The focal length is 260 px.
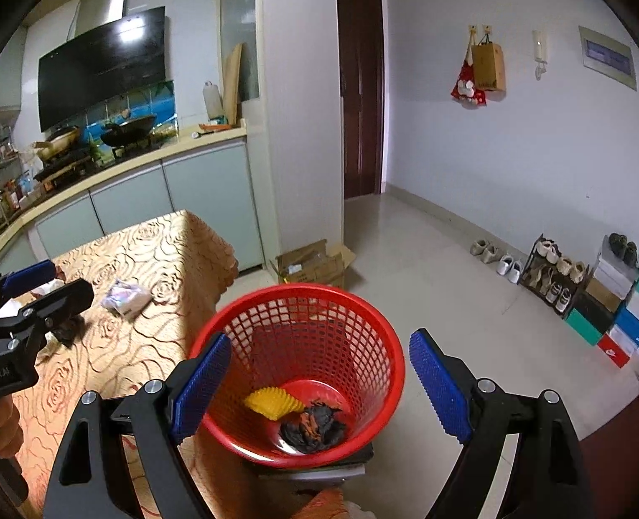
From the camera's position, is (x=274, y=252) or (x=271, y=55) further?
(x=274, y=252)

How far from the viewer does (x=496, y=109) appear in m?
1.13

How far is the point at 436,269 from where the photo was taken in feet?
4.51

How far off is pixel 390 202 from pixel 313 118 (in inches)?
57.16

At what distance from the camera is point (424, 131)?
172.8cm

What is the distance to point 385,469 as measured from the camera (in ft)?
1.90

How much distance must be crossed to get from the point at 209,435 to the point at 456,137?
1997mm

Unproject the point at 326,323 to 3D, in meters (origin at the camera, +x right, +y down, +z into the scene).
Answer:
(0.008, 0.079, 0.316)

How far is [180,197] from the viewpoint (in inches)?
38.60

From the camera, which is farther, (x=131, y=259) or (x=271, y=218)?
(x=271, y=218)

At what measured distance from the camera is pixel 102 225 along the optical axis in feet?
2.69

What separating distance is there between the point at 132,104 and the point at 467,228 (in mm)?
2397

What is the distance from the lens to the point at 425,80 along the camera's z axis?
4.868 ft

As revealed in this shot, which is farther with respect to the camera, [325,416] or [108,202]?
[108,202]

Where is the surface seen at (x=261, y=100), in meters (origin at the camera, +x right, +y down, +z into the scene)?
(-0.198, -0.544, 0.744)

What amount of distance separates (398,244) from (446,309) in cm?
59.5

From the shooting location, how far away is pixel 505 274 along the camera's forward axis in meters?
1.28

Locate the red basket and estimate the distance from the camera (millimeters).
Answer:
(297, 322), 322 millimeters
